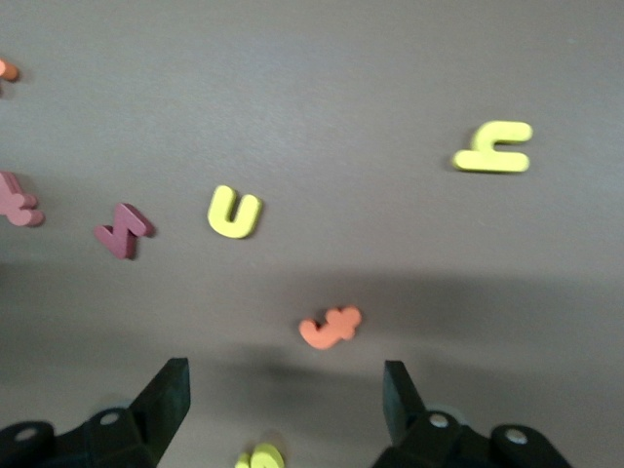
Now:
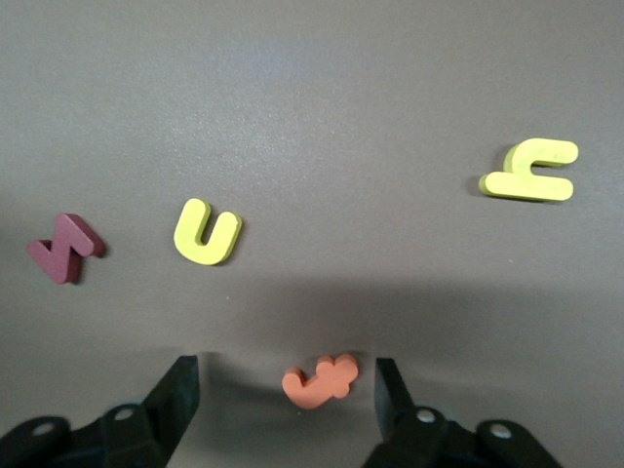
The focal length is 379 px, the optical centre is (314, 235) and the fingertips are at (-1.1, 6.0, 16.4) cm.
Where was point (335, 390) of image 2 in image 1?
[344, 333]
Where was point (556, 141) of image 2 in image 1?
[512, 123]
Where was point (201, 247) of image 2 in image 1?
[230, 224]
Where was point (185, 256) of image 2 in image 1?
[218, 232]
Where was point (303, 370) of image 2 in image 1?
[316, 320]
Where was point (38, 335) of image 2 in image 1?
[106, 302]
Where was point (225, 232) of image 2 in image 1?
[249, 211]
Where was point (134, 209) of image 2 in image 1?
[174, 196]
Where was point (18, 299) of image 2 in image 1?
[88, 274]
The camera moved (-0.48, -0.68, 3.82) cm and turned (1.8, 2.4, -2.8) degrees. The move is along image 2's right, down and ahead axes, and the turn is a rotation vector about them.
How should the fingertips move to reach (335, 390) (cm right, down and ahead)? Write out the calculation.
Match in image 1: (344, 333)
Lens distortion: small
Corrected for the turn = (344, 333) rotated by (-1.8, -2.4, 2.8) degrees = (323, 347)
Shift in y = 347 - 390 = -43 px
Pixels from centre = 347 - 235 = 112 px
Depth = (focal length * move down - pixels from centre * move ahead) / shift = (379 * (-0.68) - 112 * 3.82) / (-43) = (-257.72 - 427.84) / (-43) = -685.56 / (-43) = 15.9 cm
Right of the camera = (x - centre x) * depth / focal length = (335 - 314) * 15.9 / 379 = 0.9 cm
Down from the camera = (y - centre y) * depth / focal length = (390 - 235) * 15.9 / 379 = 6.5 cm
Offset = (right, down, depth) - fingertips = (0.9, 6.5, 15.9) - (-1.1, 6.0, 16.4) = (2.0, 0.5, -0.5) cm
Between the fingers? yes
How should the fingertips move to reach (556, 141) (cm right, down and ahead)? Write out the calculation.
Match in image 1: (512, 123)
Lens distortion: small
Corrected for the turn = (512, 123) rotated by (-1.8, -2.4, 2.8) degrees = (495, 147)
Shift in x = 495 - 556 = -61 px
Pixels from centre = 495 - 314 = 181 px
Depth = (focal length * move right - pixels from centre * move ahead) / shift = (379 * (-0.48) - 181 * 3.82) / (-61) = (-181.92 - 691.42) / (-61) = -873.34 / (-61) = 14.3 cm
Right of the camera: about 9.3 cm
Down from the camera: about -3.6 cm
Offset = (right, down, depth) - fingertips = (9.3, -3.6, 14.3) - (-1.1, 6.0, 16.4) = (10.4, -9.6, -2.1) cm
Between the fingers? no
